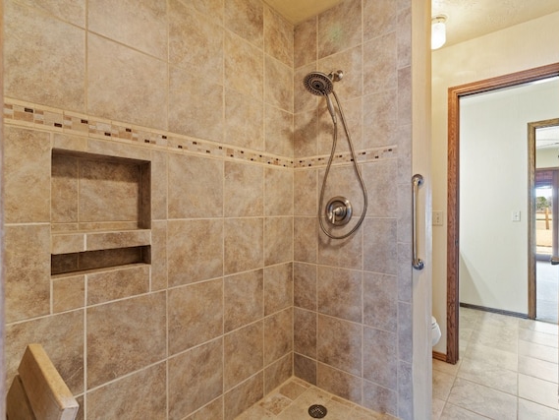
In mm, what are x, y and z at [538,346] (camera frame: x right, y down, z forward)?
(2288, 1204, 2451)

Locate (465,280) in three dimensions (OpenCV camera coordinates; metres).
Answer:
(2.36, 0.90, 3.55)

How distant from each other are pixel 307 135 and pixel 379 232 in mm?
765

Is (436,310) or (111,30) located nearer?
(111,30)

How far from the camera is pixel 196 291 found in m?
1.34

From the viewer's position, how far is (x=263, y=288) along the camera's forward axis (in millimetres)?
1681

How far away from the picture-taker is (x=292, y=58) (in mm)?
1888

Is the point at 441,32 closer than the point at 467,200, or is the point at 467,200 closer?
the point at 441,32

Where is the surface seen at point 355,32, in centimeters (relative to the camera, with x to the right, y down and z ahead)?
(44, -102, 164)

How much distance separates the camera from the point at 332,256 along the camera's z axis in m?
1.72

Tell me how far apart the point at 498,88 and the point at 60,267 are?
286 centimetres

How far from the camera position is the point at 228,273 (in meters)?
1.49

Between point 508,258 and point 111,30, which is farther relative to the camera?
point 508,258

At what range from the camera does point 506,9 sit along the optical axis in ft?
6.00

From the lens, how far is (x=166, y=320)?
1.23m

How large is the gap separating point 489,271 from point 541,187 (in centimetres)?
446

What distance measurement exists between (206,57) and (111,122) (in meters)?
0.58

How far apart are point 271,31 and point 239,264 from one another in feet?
4.60

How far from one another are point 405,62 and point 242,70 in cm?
86

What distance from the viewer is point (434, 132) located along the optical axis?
231 centimetres

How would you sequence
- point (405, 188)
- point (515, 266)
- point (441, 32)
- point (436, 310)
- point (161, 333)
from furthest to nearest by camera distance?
point (515, 266)
point (436, 310)
point (441, 32)
point (405, 188)
point (161, 333)

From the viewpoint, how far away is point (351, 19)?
5.41ft

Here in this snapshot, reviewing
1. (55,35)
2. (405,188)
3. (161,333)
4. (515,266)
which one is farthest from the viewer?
(515,266)
